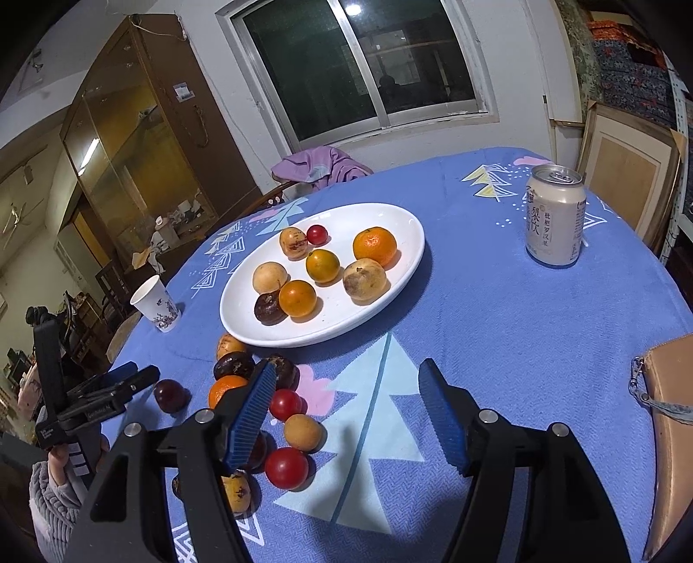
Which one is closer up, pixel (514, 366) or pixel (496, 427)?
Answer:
Going with pixel (496, 427).
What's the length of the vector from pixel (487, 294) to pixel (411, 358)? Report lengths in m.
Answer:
Somewhere around 0.096 m.
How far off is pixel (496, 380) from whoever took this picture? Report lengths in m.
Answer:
It's roughly 0.164 m from the lens.
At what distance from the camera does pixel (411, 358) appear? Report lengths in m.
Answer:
About 0.207 m.
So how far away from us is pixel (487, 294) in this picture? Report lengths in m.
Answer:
Around 0.224 m.
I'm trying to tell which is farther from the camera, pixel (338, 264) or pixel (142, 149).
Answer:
Pixel (142, 149) is the more distant one.
